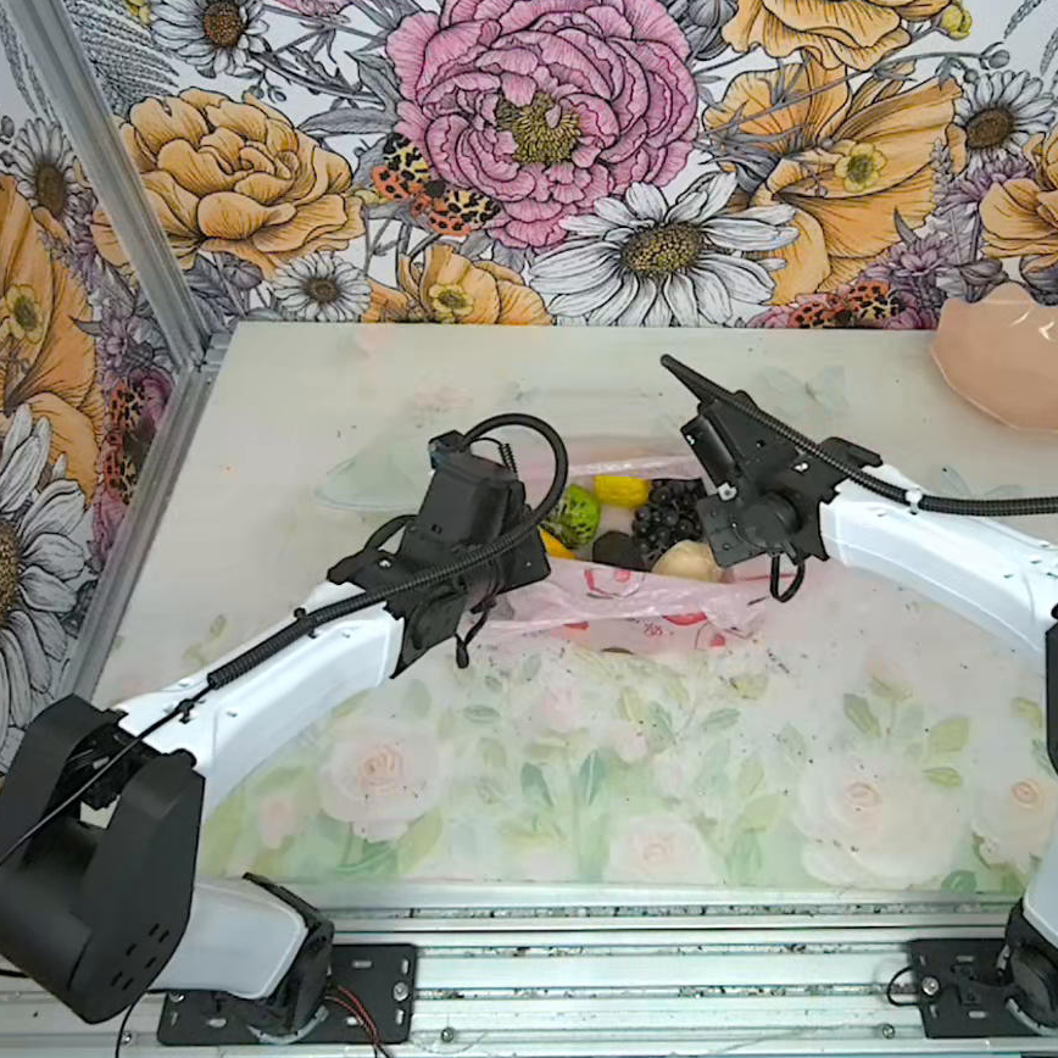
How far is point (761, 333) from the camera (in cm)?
127.4
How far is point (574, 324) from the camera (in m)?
1.270
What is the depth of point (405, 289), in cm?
122.6
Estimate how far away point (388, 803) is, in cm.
85.6
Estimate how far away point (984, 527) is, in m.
0.570
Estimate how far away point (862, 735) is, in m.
0.899
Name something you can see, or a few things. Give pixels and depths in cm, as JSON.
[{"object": "pink petal-shaped bowl", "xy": [1041, 363], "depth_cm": 121.0}]
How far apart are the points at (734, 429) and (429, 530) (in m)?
0.244
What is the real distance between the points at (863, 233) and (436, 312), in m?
0.565
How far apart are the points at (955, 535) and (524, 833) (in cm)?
49.7
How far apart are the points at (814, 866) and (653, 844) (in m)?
0.143
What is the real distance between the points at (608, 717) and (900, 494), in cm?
42.8
